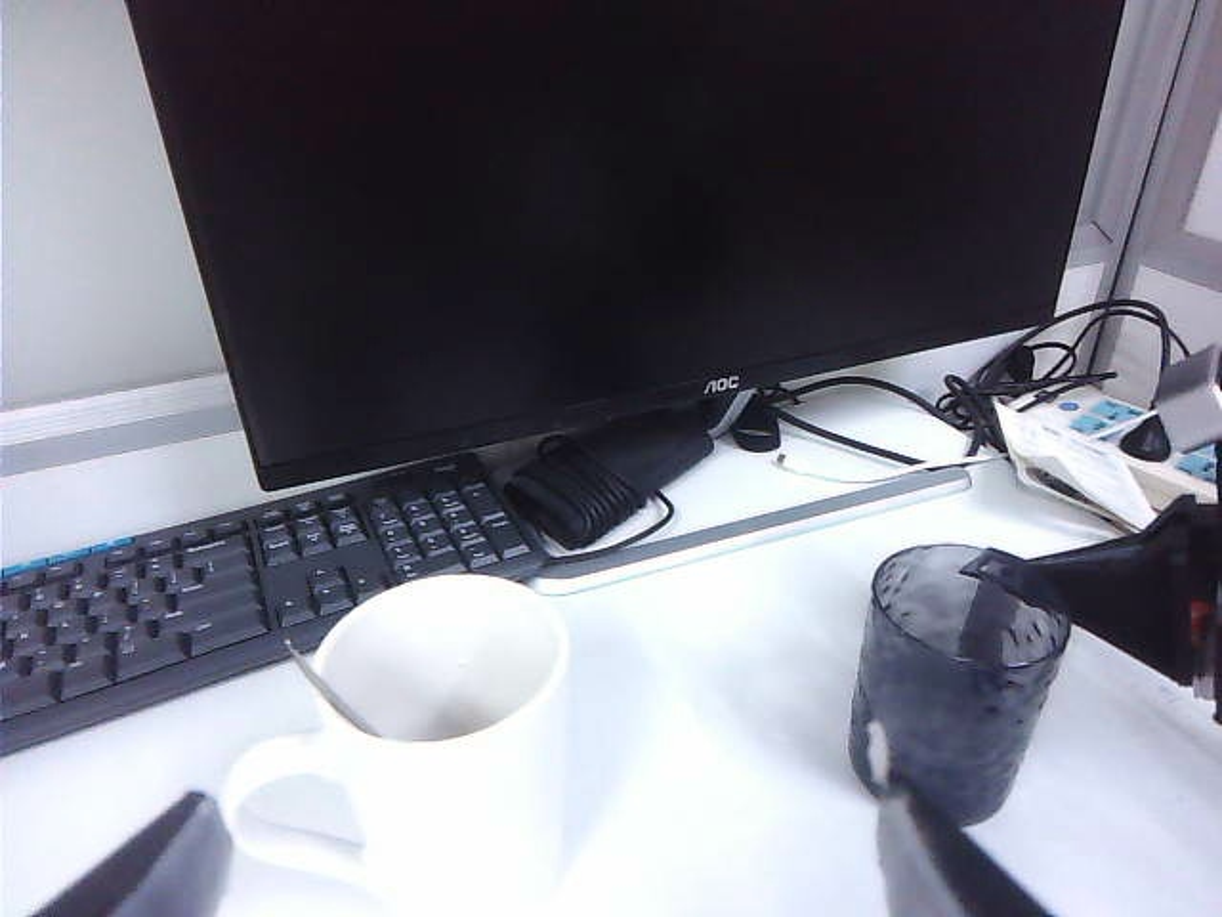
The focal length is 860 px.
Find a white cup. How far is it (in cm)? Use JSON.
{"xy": [451, 663], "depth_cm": 34.3}
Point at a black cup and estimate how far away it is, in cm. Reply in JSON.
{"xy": [936, 702], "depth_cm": 33.6}
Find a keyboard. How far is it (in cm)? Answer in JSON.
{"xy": [121, 625], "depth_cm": 45.1}
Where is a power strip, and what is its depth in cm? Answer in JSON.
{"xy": [1083, 411], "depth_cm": 74.1}
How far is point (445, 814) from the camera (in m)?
0.280
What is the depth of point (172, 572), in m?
0.488
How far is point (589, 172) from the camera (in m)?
0.441
